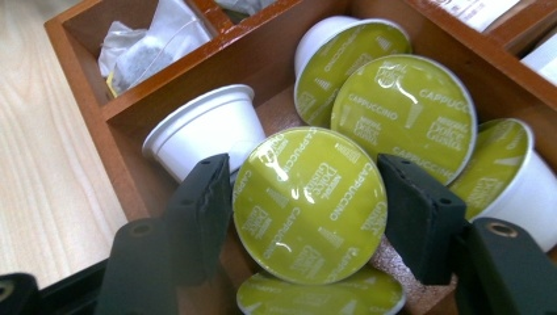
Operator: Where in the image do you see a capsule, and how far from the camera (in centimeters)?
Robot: (x=310, y=205), 8 centimeters
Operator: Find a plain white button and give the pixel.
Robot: I don't see a plain white button.
